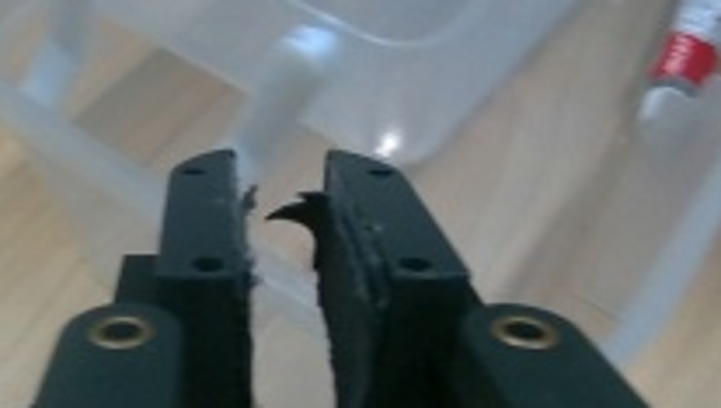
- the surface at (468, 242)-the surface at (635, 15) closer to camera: surface at (468, 242)
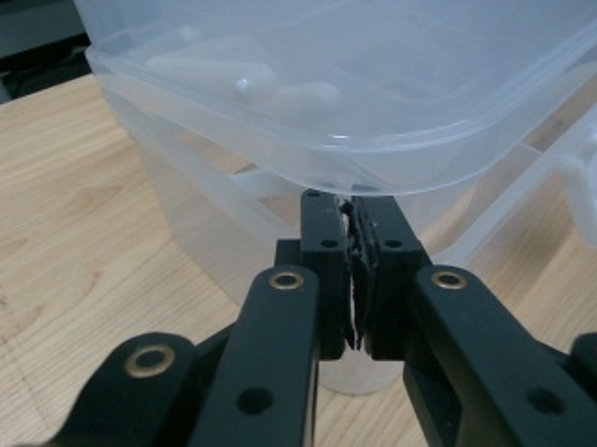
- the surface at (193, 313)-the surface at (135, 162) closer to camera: surface at (193, 313)
